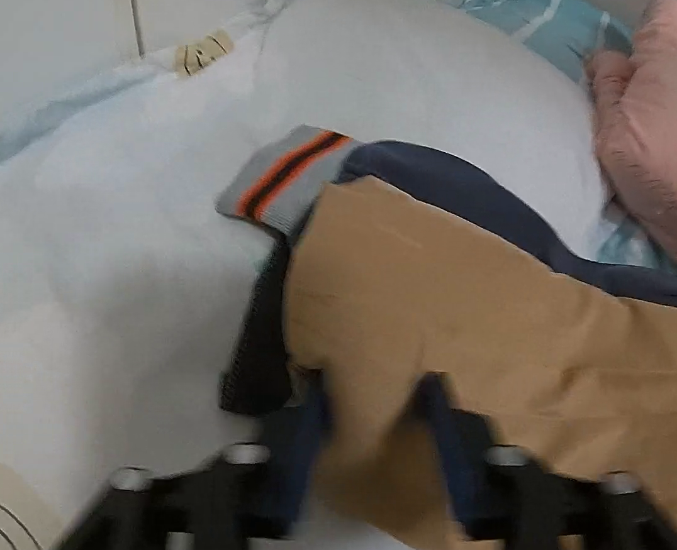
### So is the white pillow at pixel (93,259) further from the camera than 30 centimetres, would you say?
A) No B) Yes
A

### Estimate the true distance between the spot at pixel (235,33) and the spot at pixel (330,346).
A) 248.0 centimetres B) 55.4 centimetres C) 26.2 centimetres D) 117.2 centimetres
C

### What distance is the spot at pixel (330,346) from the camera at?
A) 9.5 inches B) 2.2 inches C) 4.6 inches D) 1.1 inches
C

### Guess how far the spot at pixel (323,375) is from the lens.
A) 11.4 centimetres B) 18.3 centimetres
A

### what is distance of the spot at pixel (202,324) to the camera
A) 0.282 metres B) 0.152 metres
B

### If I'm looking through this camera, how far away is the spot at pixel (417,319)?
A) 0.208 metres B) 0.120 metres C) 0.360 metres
B

